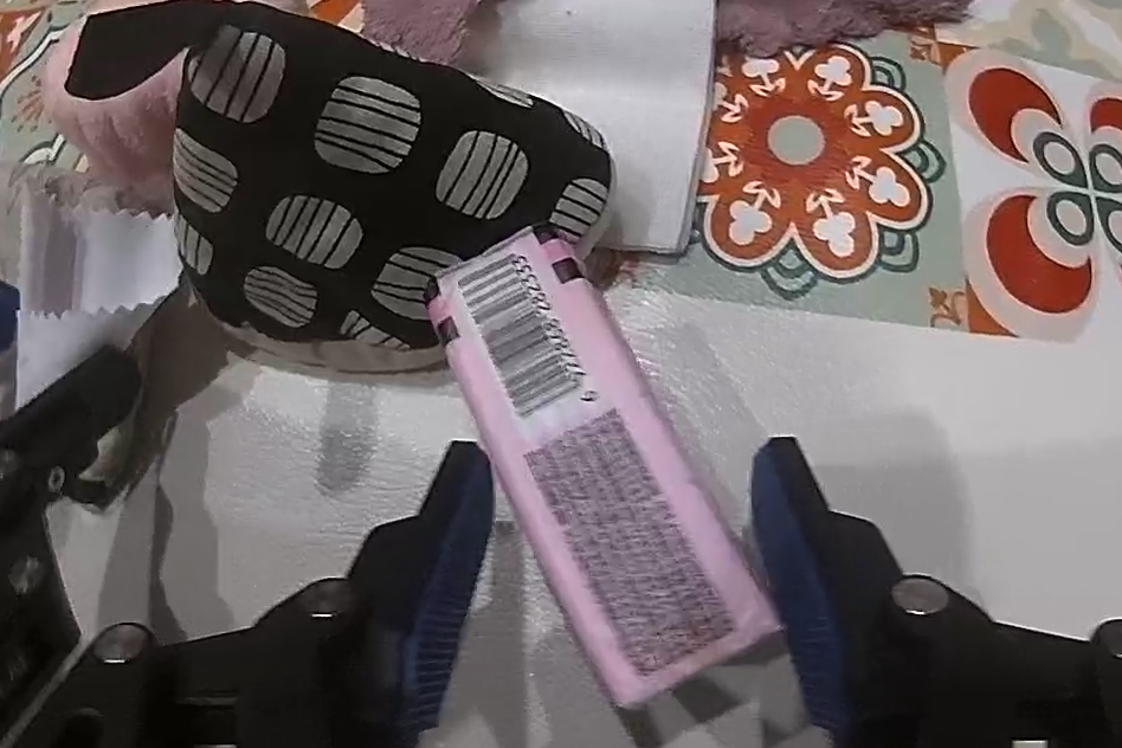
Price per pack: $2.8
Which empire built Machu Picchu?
The Inca Empire
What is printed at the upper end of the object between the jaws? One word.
Barcode
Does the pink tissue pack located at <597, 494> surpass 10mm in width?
Yep.
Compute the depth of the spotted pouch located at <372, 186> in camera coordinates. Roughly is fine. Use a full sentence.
The camera sees the spotted pouch located at <372, 186> at a depth of 121mm.
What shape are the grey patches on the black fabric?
Rounded, striped blobs
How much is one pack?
One pack costs $2.8.
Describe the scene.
A gripper with blue-lined jaws is positioned around a pink packet on a white surface. Behind the packet is a black fabric item with grey striped spots. Colourful patterned tiles or a mat with orange floral designs can be seen at the top.
